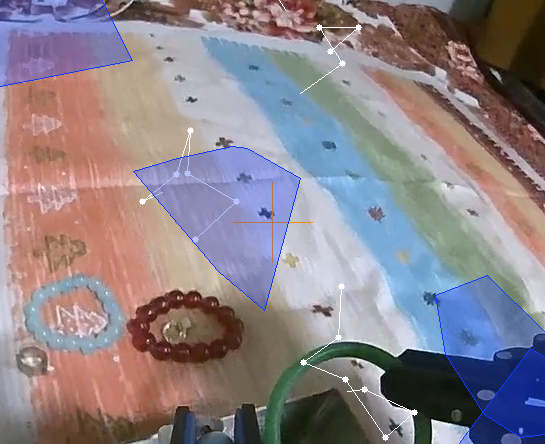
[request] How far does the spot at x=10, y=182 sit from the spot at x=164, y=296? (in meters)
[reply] About 0.185m
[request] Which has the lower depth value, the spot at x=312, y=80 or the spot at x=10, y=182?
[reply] The spot at x=10, y=182
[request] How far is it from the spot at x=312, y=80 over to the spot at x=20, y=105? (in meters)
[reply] About 0.475m
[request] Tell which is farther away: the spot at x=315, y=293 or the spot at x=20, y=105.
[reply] The spot at x=20, y=105
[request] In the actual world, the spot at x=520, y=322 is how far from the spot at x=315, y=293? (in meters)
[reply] About 0.260m
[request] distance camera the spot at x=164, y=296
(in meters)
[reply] About 0.330m
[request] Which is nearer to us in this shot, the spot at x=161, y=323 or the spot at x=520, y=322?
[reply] The spot at x=161, y=323
